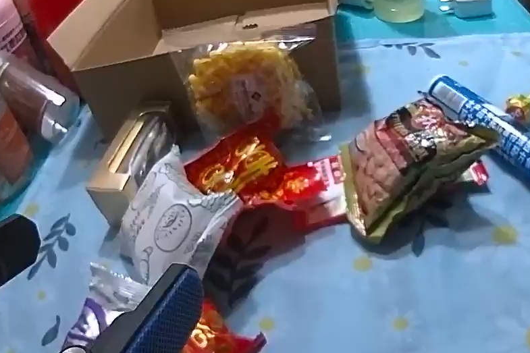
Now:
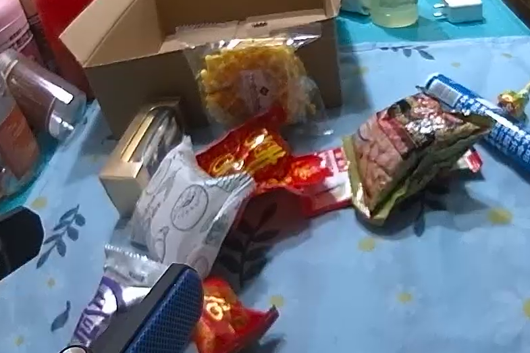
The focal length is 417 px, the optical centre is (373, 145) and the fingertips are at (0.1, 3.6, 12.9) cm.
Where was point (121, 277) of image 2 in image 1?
[104, 299]
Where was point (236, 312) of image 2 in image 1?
[222, 339]
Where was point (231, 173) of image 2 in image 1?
[219, 187]
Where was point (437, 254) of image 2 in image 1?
[437, 275]
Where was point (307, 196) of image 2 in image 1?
[301, 210]
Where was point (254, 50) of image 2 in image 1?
[244, 54]
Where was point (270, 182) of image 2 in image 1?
[261, 196]
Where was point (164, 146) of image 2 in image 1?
[153, 154]
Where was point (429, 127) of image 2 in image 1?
[430, 140]
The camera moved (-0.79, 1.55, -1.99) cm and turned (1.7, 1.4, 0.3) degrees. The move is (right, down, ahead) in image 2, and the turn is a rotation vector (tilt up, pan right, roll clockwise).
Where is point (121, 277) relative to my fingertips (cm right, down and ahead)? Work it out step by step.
Match in image 1: (104, 299)
Lens distortion: too large to triangulate
Depth by eye ≈ 19.4 cm
Right of the camera ≈ -14.2 cm
Down from the camera ≈ 7.4 cm
Offset = (right, down, depth) − fingertips = (-14.2, 7.4, 19.4) − (0.1, 3.6, 12.9) = (-14.3, 3.8, 6.5) cm
Between the fingers? no
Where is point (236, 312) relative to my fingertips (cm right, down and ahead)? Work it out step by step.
Match in image 1: (222, 339)
Lens distortion: too large to triangulate
Depth by eye ≈ 19.7 cm
Right of the camera ≈ -7.2 cm
Down from the camera ≈ 8.8 cm
Offset = (right, down, depth) − fingertips = (-7.2, 8.8, 19.7) − (0.1, 3.6, 12.9) = (-7.3, 5.2, 6.8) cm
Between the fingers? no
